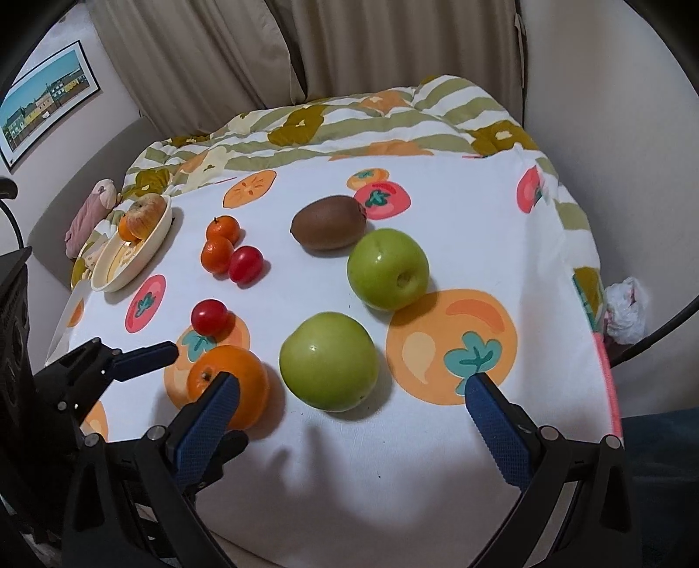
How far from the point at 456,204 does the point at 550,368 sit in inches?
6.98

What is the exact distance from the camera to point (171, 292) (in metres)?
0.257

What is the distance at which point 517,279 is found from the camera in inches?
6.86

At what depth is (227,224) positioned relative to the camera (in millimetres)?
254

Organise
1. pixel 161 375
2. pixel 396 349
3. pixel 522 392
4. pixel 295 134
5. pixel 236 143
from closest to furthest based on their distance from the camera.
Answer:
pixel 522 392
pixel 396 349
pixel 161 375
pixel 295 134
pixel 236 143

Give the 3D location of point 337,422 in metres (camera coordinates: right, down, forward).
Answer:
(-0.008, 0.076, 0.153)

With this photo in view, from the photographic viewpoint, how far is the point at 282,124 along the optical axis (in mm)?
913

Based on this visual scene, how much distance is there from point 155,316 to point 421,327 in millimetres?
275

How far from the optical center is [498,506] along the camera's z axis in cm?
10.0

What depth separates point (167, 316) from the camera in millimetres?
238

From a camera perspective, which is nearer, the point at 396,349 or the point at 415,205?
the point at 396,349

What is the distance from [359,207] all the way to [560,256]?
15.7cm

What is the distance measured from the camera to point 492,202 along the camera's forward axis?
22.2 centimetres

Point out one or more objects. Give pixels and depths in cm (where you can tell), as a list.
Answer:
- pale apple [147, 214]: 28.9 cm
- cream plate [155, 238]: 29.2 cm
- red cherry tomato [246, 263]: 22.0 cm
- kiwi [329, 228]: 20.8 cm
- small orange fruit [126, 232]

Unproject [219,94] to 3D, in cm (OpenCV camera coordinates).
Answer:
(-70.5, -110.8, 101.2)

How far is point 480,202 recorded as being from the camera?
0.227 m

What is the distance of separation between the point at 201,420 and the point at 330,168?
31.6 centimetres

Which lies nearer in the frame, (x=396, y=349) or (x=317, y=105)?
(x=396, y=349)
